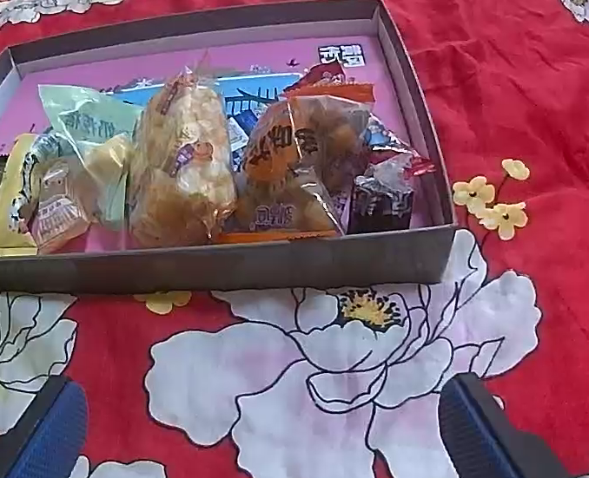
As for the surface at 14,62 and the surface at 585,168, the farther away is the surface at 14,62.
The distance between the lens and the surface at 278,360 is 21.4cm.
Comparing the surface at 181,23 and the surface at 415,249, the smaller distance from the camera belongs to the surface at 415,249.
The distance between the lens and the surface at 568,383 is 18.6cm.
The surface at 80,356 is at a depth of 21.8cm.
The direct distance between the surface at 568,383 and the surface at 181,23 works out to 34.1cm.
